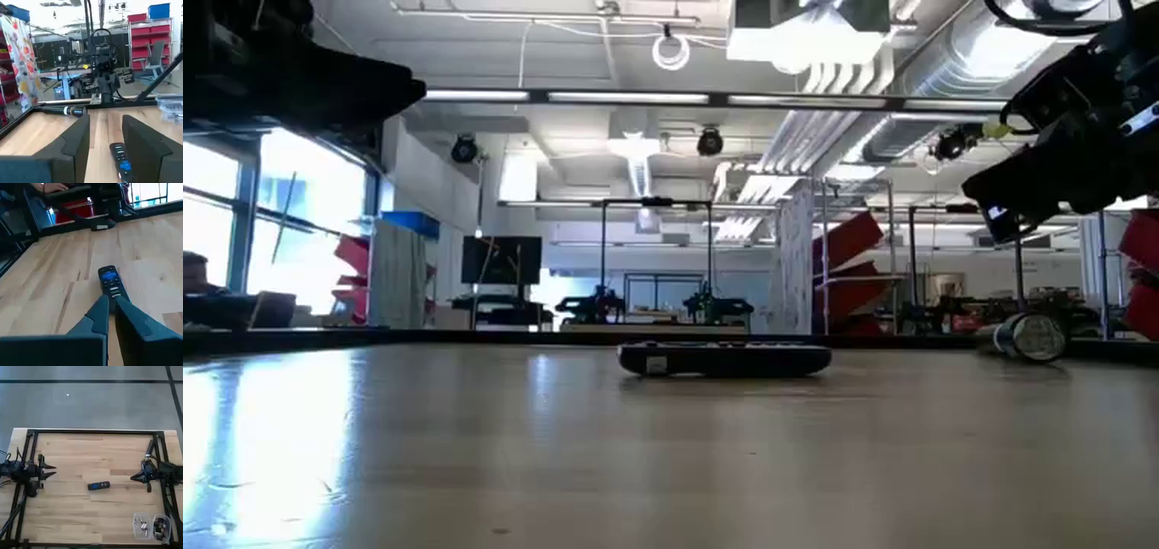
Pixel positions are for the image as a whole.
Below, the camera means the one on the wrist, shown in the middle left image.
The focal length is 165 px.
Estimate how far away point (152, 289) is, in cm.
30.7
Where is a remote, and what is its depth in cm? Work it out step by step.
Position in the image: (111, 283)
Edge pixels: (103, 291), (122, 284)
Size in pixels = √((122 - 103)² + (291 - 284)²) = 20 px
Real size ≈ 3.9 cm
Depth = focal length · real size / size in pixels = 165 · 3.9 / 20 = 32.2 cm
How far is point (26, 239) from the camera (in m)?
0.752
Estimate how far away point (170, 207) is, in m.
0.662
